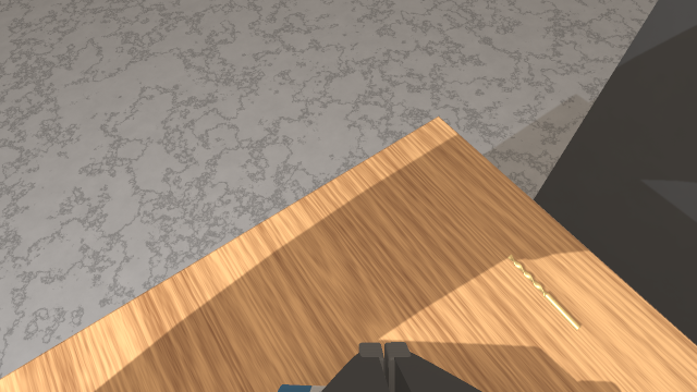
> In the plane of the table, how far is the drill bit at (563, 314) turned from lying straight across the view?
56°
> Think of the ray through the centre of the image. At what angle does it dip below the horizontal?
58°
